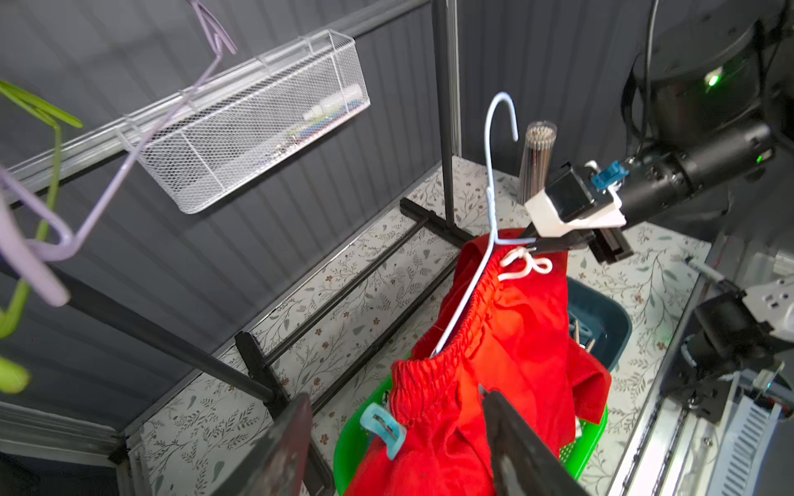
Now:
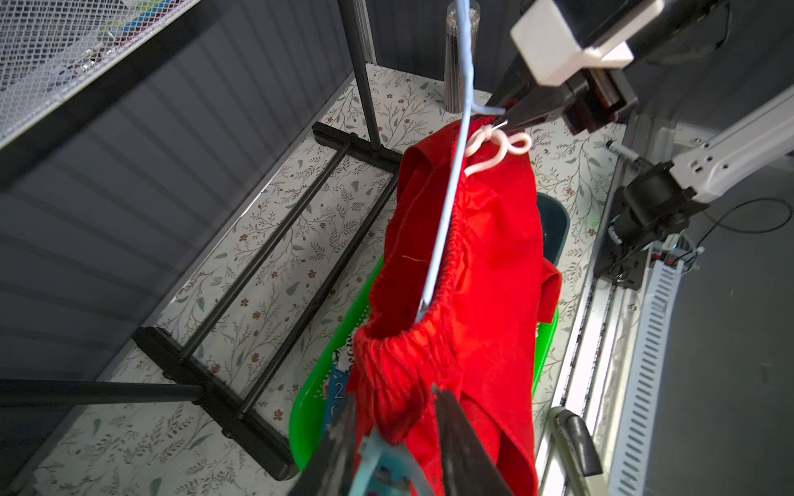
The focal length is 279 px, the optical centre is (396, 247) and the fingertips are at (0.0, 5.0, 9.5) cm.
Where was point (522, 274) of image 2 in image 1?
[551, 368]
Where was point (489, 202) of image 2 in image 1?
[518, 304]
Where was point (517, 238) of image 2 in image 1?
[547, 338]
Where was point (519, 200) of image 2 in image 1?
[551, 306]
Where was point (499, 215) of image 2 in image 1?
[528, 316]
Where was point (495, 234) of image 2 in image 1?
[523, 330]
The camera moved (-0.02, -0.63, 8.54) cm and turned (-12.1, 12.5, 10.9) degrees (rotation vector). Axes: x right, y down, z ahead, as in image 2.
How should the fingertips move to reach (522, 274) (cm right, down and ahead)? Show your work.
Match in image 1: (551, 368)
Lens distortion: small
Corrected for the turn = (551, 368) rotated by (12.1, -12.5, -10.9) degrees = (485, 274)
Disparity in x = 485 - 522 = -37 px
Pixels from centre = 485 - 396 = 89 px
Depth = (focal length · move right - pixels from centre · move ahead) / disparity = (279 · (-0.02) - 89 · 8.54) / (-37) = (-5.58 - 760.06) / (-37) = -765.64 / (-37) = 20.7 cm
Right of the camera = (x - centre x) · depth / focal length = (522 - 396) · 20.7 / 279 = 9.3 cm
Down from the camera = (y - centre y) · depth / focal length = (274 - 247) · 20.7 / 279 = 2.0 cm
From the fingertips = (right, down, depth) - fingertips = (9.3, 2.0, 20.7) - (0.0, 5.0, 9.5) = (9.3, -3.0, 11.2) cm
Between the fingers? no
